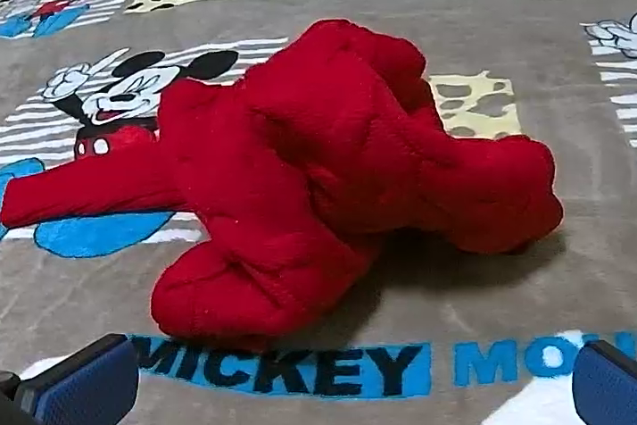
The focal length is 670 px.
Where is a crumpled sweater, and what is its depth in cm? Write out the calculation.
Position in the image: (311, 173)
Edges: (227, 84), (315, 320)
Size in the image = sqrt((315 - 227)^2 + (320 - 84)^2) = 252 px
Real size ≈ 12.3 cm
Depth = focal length * real size / size in the image = 670 * 12.3 / 252 = 32.7 cm
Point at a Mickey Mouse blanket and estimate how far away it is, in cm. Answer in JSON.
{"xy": [632, 298], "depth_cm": 33.7}
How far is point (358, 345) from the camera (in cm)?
34.1
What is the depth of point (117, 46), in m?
0.771
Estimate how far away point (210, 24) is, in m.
0.768
